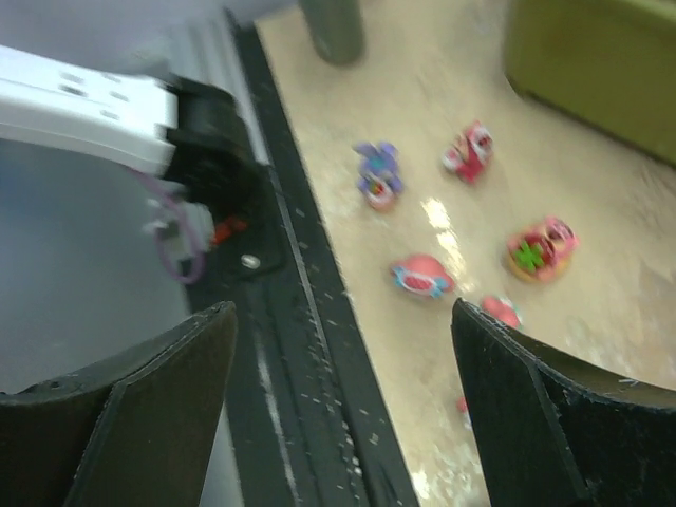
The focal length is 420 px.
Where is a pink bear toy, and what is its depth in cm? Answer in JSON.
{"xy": [541, 250], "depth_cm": 34.8}
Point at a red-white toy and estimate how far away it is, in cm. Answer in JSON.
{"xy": [467, 151], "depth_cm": 39.7}
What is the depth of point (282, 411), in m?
0.39
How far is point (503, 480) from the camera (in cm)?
10.0
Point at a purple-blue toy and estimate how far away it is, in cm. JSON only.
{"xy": [377, 174], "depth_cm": 40.7}
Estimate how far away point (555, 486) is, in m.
0.08
